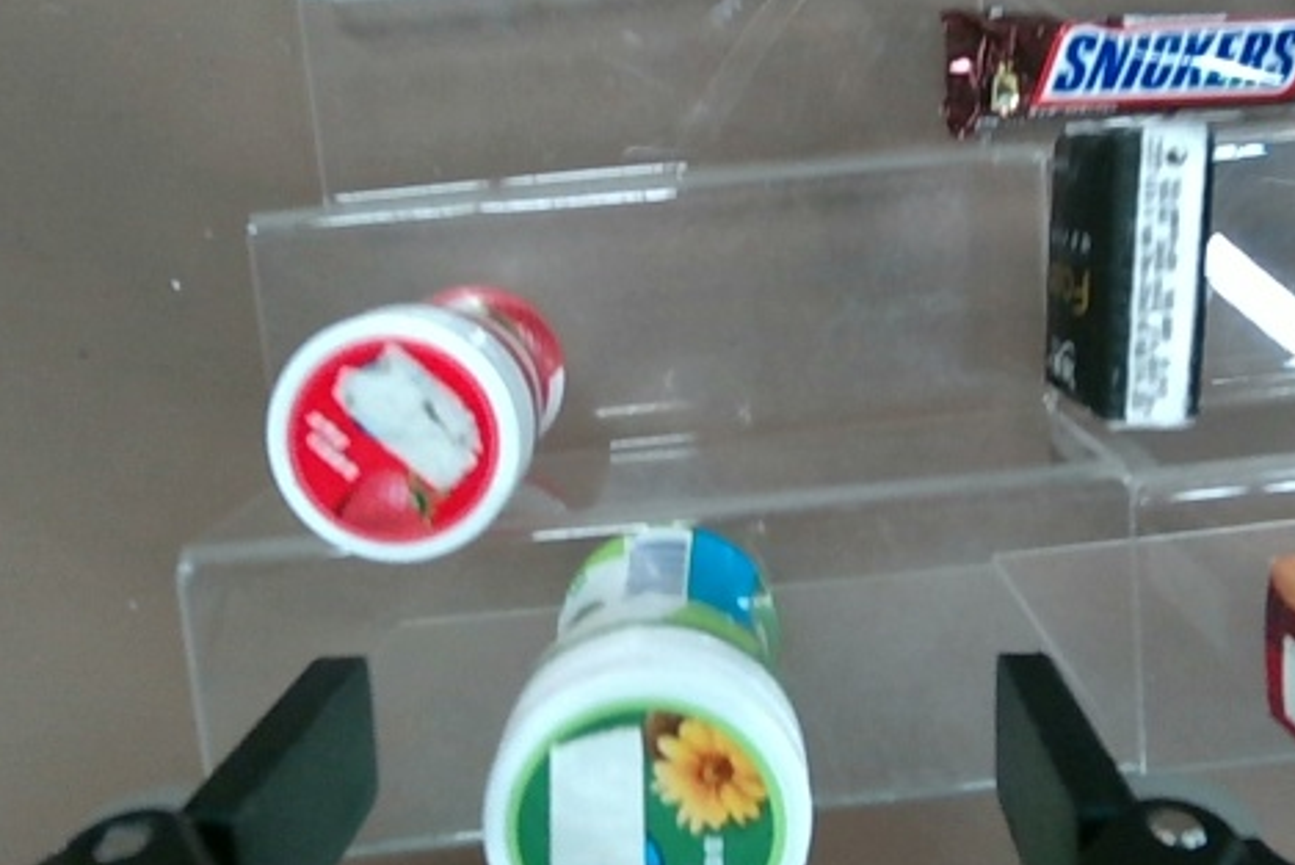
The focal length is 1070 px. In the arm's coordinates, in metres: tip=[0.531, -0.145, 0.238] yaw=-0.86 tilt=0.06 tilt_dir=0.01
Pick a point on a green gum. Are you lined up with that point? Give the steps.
Green gum: pixel (653, 769)
Going straight down, the gripper lands at: (707, 389)
Error right in the image ≈ -0.007 m
Error up in the image ≈ -0.025 m
Image right, in the arm's axes = (cos(yaw), sin(yaw)) = (cos(-0.86), sin(-0.86)) = (0.652, -0.758)
Image up, in the arm's axes = (-sin(yaw), cos(yaw)) = (0.758, 0.652)
Move = error right × image right + error up × image up = -0.007 × (0.652, -0.758) + (-0.025) × (0.758, 0.652) = (-0.024, -0.011) m
New position = tip + move = (0.531, -0.145) + (-0.024, -0.011) = (0.507, -0.156) m
Length of the move = √((-0.024)² + (-0.011)²) = 0.026 m
Lined up (within 0.02 m)? 0.026 ≥ 0.02, so no
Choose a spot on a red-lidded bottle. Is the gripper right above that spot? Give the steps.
Red-lidded bottle: pixel (407, 429)
Going straight down, the gripper lands at: (707, 389)
Error right in the image ≈ -0.063 m
Error up in the image ≈ 0.021 m (measured parallel to the ground, though from here the point appears below the landing spot)
Image right, in the arm's axes = (cos(yaw), sin(yaw)) = (cos(-0.86), sin(-0.86)) = (0.652, -0.758)
Image up, in the arm's axes = (-sin(yaw), cos(yaw)) = (0.758, 0.652)
Move = error right × image right + error up × image up = -0.063 × (0.652, -0.758) + 0.021 × (0.758, 0.652) = (-0.025, 0.061) m
New position = tip + move = (0.531, -0.145) + (-0.025, 0.061) = (0.506, -0.084) m
Length of the move = √((-0.025)² + 0.061²) = 0.066 m
Lined up (within 0.02 m)? 0.066 ≥ 0.02, so no
